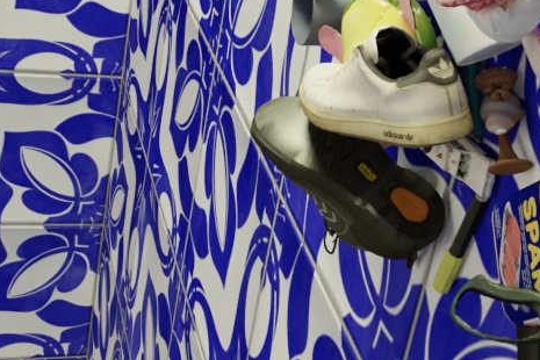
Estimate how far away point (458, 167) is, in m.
1.017
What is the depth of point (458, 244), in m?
1.036
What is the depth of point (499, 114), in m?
0.940
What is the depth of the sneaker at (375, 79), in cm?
102.7
